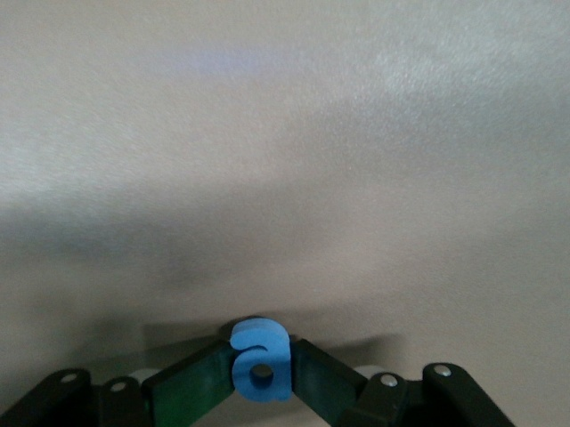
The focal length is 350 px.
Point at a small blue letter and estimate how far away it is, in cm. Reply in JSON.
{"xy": [262, 338], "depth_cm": 13.3}
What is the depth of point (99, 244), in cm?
14.0
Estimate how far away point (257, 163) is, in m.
0.134
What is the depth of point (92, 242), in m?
0.140
